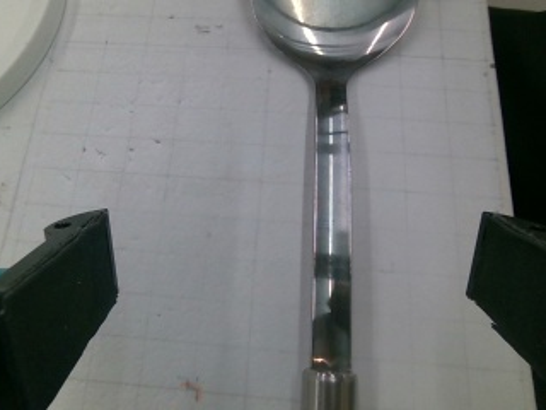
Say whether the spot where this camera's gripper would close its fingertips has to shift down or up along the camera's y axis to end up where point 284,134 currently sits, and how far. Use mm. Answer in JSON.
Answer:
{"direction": "up", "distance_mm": 44}

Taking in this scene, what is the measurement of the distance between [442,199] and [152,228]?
14.3cm

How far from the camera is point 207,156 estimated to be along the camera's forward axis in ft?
0.622

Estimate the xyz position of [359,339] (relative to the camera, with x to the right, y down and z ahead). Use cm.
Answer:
(3.8, 6.0, 16.7)

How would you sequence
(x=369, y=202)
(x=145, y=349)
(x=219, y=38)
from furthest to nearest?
1. (x=219, y=38)
2. (x=369, y=202)
3. (x=145, y=349)

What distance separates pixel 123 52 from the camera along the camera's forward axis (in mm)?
207

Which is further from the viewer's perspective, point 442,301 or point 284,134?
point 284,134

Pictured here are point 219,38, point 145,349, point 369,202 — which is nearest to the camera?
point 145,349

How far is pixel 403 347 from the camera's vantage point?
0.545 feet

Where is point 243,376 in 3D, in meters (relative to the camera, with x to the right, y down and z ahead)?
(-0.013, 0.075, 0.161)

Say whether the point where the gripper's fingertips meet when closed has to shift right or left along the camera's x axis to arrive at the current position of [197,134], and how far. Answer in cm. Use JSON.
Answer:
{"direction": "left", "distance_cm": 4.4}

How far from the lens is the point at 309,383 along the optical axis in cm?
15.8

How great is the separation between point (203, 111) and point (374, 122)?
0.090 m

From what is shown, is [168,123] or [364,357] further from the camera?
[168,123]

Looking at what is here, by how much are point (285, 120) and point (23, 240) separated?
0.145m

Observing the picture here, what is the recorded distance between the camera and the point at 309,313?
0.169 metres

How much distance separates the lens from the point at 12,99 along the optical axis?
7.75 inches

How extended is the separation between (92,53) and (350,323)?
20.0 centimetres

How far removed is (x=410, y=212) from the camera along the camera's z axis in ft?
0.603

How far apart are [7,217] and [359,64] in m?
0.200

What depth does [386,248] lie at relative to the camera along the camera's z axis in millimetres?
178

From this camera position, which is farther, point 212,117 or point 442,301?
point 212,117

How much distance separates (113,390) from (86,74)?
165 mm

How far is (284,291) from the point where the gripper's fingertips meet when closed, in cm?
6.6

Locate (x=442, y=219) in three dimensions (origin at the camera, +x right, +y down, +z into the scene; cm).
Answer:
(8.2, 0.7, 18.3)

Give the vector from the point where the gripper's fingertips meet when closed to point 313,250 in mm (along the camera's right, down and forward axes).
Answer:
(15, 14, 63)

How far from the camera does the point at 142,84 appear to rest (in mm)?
201
